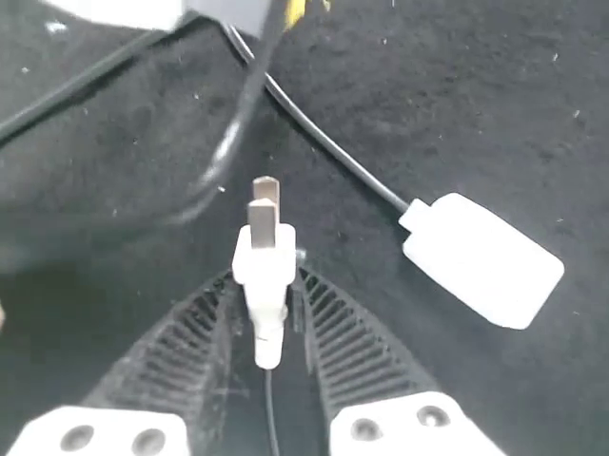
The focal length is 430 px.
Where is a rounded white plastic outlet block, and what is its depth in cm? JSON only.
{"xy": [477, 256], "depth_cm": 15.2}
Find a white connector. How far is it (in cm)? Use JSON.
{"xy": [265, 252], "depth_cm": 11.6}
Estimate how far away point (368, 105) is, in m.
0.178
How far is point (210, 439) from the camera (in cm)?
8.3
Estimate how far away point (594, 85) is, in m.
0.184
